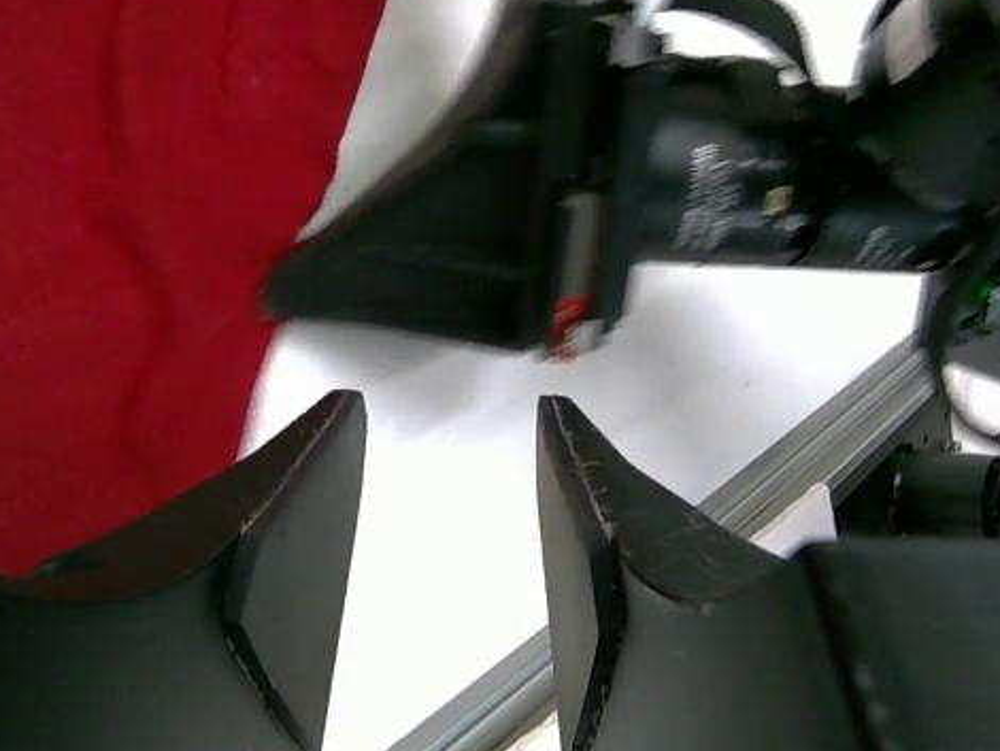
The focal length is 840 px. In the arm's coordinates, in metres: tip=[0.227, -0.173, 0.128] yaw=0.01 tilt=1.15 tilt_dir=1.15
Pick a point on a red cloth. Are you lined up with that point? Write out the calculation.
Red cloth: pixel (98, 11)
Spot straight below the gripper: (175, 405)
Offset right in the picture ≈ -0.028 m
Offset up in the picture ≈ 0.106 m
Picture right, in the arm's axes = (cos(yaw), sin(yaw)) = (cos(0.01), sin(0.01)) = (1.000, 0.010)
Picture up, in the arm's axes = (-sin(yaw), cos(yaw)) = (-0.010, 1.000)
Move = offset right × picture right + offset up × picture up = -0.028 × (1.000, 0.010) + 0.106 × (-0.010, 1.000) = (-0.029, 0.106) m
Goal = tip + move = (0.227, -0.173) + (-0.029, 0.106) = (0.198, -0.067) m
Length of the move = √((-0.029)² + 0.106²) = 0.110 m
Lined up (within 0.02 m)? 0.110 ≥ 0.02, so no
